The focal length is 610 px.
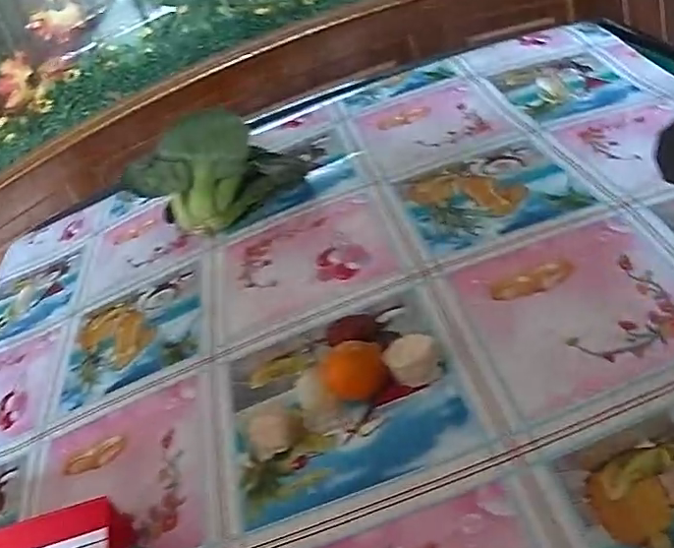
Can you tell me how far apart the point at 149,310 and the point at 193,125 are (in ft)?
0.525

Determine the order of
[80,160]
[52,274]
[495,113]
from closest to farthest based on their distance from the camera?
[495,113], [52,274], [80,160]

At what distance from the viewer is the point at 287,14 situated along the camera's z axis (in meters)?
1.287

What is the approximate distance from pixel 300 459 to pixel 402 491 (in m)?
0.060

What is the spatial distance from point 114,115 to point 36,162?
0.212 m

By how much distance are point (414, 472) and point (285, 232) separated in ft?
0.859

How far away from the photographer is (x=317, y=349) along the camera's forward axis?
13.83 inches

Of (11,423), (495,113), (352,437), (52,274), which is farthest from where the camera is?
(52,274)

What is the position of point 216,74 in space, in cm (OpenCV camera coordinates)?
(-26.9, -44.1, 126.4)

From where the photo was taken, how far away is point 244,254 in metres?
0.477

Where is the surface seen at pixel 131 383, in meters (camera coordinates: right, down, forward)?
(-0.142, 0.069, 0.392)

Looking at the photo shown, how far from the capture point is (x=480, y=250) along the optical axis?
0.378 meters

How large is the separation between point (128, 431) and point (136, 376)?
1.99 inches

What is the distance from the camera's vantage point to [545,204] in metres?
0.400

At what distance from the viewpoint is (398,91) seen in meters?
0.631

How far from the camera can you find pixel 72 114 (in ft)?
4.199

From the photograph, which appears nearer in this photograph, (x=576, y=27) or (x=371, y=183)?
(x=371, y=183)

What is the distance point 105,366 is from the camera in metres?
0.420

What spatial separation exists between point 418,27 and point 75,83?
785mm

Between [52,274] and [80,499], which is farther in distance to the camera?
[52,274]

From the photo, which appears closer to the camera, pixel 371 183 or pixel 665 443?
pixel 665 443

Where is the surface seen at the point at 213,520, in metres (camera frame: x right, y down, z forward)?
(-0.064, 0.119, 0.279)

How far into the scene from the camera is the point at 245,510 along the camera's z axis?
27.7 cm
